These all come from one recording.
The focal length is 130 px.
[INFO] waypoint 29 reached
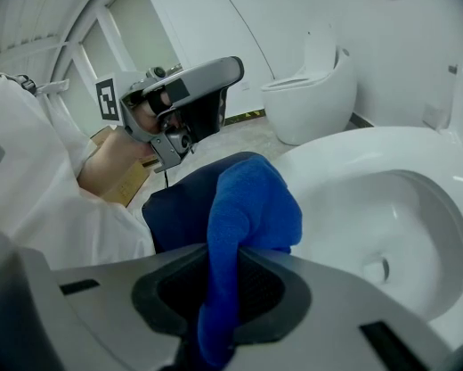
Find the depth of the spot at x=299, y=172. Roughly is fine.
18 centimetres.
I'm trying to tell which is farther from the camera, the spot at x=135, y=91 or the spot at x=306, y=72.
The spot at x=306, y=72 sits farther back.
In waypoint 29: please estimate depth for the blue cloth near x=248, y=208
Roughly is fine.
I'd say 11 centimetres.
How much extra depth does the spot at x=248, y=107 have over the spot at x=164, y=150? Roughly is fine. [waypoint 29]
Just about 131 centimetres.
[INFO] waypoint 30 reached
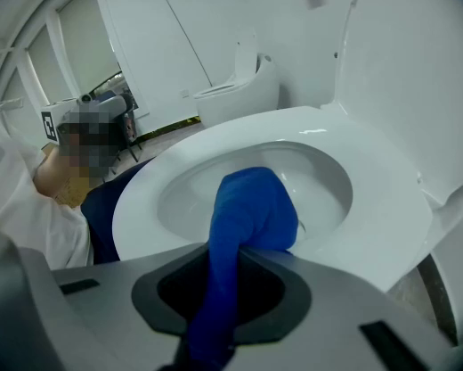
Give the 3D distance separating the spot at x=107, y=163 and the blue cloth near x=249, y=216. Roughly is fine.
My estimate is 26 centimetres.
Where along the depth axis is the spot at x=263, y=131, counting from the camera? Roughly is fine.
27 centimetres or so.
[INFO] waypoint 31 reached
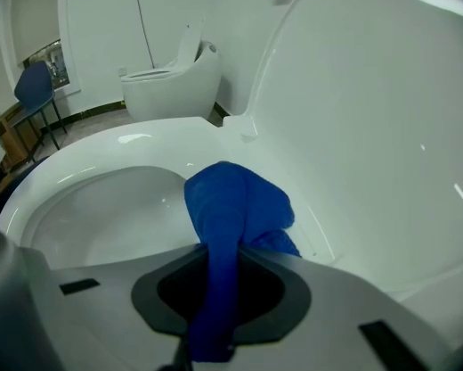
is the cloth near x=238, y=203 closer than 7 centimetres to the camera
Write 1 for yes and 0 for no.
0
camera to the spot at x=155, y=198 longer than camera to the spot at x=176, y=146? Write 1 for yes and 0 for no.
1
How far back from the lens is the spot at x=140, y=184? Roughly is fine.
The spot at x=140, y=184 sits about 22 centimetres away.
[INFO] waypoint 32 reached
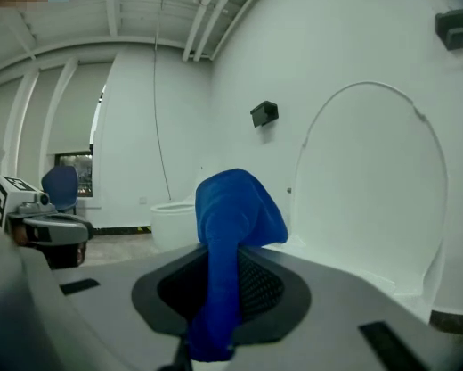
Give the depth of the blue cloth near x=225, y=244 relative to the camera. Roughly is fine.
Its depth is about 10 centimetres.
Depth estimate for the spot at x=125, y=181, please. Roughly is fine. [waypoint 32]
The camera is 132 centimetres from the spot at x=125, y=181.
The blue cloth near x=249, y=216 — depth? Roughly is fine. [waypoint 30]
Around 11 centimetres.
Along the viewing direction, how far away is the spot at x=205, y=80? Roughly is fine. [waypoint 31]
69 centimetres.
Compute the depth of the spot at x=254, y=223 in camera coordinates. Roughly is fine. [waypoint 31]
Estimated at 11 centimetres.
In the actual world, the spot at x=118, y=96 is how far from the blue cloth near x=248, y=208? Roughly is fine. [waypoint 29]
I'd say 18 centimetres.
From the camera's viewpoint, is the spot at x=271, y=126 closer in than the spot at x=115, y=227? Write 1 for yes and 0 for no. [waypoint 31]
1
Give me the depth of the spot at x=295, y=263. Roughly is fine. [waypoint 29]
Looks like 7 centimetres.
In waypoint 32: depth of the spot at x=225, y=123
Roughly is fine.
About 142 centimetres.
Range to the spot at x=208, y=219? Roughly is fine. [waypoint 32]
Its depth is about 11 centimetres.
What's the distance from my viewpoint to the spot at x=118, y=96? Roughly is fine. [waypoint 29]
The camera is 10 centimetres from the spot at x=118, y=96.
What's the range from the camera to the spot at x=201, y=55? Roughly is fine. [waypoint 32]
Estimated at 151 centimetres.
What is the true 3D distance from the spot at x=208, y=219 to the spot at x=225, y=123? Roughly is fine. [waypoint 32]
I'd say 150 centimetres.
